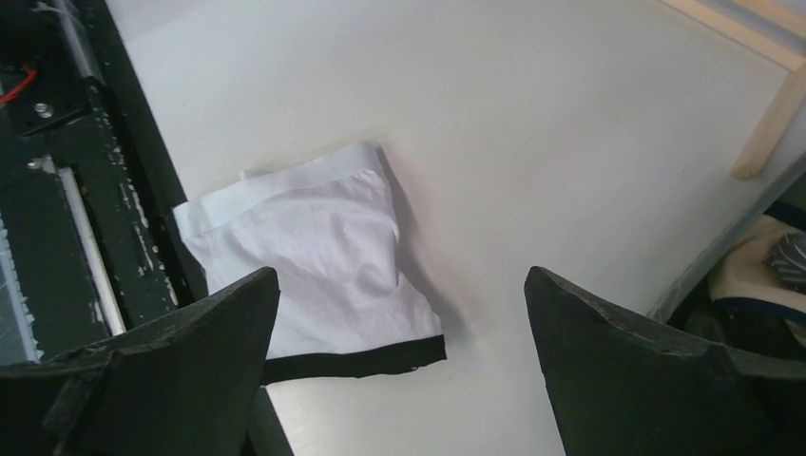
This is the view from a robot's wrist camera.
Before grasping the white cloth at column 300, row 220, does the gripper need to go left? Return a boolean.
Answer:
true
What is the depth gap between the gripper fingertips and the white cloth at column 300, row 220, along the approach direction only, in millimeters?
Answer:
136
